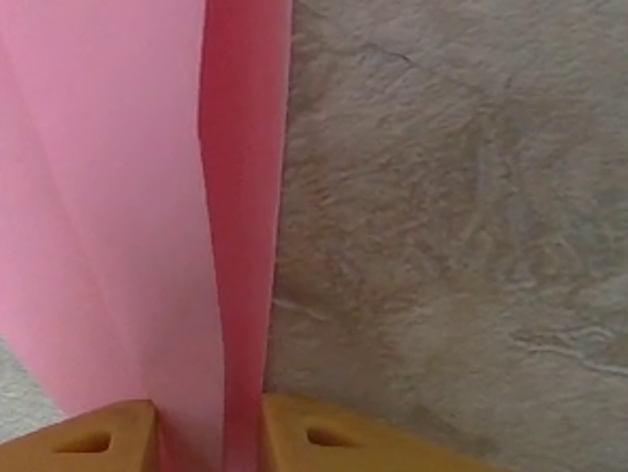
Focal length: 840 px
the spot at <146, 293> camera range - 9.1 centimetres
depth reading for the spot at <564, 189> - 7.8 centimetres
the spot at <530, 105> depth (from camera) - 7.6 centimetres
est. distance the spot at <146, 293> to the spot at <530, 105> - 4.4 centimetres
